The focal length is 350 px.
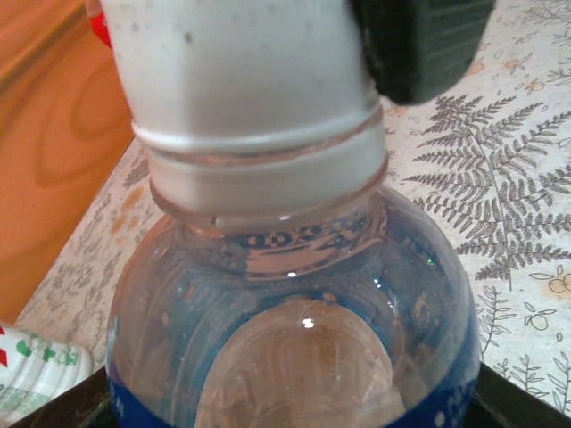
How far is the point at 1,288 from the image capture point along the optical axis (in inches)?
18.71

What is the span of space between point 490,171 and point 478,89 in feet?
0.262

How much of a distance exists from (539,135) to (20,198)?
0.622 m

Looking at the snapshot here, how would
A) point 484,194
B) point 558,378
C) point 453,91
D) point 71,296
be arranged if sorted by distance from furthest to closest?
point 71,296 → point 453,91 → point 484,194 → point 558,378

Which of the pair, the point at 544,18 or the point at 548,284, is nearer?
the point at 548,284

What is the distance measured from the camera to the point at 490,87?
0.806 ft

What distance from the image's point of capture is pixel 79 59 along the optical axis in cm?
60.6

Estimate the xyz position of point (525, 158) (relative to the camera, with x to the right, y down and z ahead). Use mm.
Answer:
(140, -32, 201)

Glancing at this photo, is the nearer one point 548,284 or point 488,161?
point 548,284

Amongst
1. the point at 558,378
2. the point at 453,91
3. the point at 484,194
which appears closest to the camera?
the point at 558,378

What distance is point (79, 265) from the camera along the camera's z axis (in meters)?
0.437

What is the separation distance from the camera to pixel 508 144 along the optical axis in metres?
0.212

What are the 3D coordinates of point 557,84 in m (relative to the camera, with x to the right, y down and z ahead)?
(0.172, -0.082, 0.218)

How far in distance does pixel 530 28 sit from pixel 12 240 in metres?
0.646

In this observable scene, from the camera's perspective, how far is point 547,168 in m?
0.190

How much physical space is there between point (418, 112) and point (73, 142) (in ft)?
1.833

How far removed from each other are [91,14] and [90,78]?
344mm

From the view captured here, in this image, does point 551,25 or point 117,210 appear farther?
point 117,210

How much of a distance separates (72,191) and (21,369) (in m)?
0.386

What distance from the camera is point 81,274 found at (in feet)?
1.374

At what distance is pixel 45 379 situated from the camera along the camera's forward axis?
0.262 meters

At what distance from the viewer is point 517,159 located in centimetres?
20.3

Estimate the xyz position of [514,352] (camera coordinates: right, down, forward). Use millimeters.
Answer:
(100, 61, 151)
